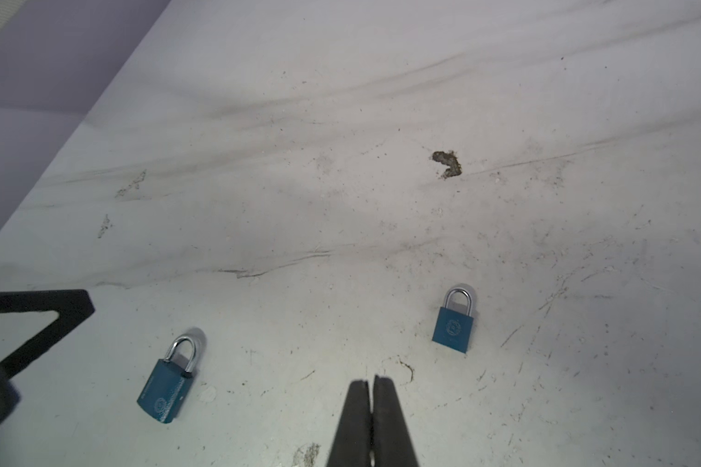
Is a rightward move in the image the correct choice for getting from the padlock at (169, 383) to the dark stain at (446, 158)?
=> Yes
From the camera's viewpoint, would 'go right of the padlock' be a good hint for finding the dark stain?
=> Yes
